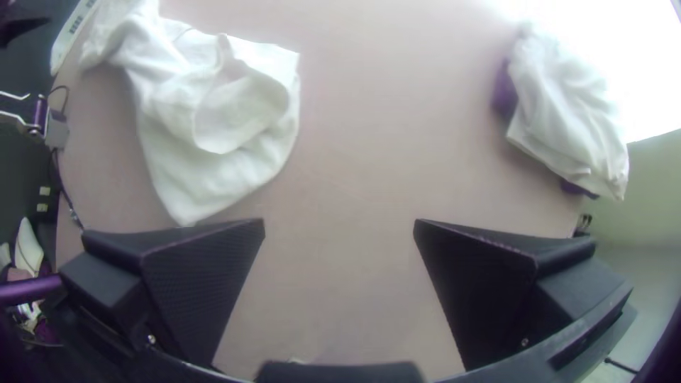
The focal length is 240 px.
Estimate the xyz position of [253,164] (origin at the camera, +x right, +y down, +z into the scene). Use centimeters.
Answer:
(-9.0, 0.2, 24.0)

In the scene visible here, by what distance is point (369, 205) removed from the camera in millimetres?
253

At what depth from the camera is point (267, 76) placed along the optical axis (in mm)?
204

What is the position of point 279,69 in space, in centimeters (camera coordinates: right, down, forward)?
(-5.7, -8.7, 21.0)

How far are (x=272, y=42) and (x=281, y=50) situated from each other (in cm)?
7.9

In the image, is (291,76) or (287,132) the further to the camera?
(287,132)

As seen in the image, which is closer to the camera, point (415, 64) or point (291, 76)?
point (291, 76)

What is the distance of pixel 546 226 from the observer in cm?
25.2

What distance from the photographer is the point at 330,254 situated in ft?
0.807

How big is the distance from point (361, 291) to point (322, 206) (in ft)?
0.343

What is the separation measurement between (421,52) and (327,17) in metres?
0.131

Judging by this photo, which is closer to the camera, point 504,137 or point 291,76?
point 291,76

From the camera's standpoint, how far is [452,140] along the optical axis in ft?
0.863

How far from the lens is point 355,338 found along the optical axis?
0.765 ft

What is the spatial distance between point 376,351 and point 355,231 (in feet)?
0.535

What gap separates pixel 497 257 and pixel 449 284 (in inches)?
1.13

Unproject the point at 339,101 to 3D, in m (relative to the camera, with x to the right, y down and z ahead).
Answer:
(-0.002, -0.068, 0.265)

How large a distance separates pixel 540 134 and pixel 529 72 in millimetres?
73

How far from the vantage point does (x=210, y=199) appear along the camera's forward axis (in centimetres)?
22.6

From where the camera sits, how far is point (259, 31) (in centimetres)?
27.6

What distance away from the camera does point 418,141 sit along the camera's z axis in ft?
0.859
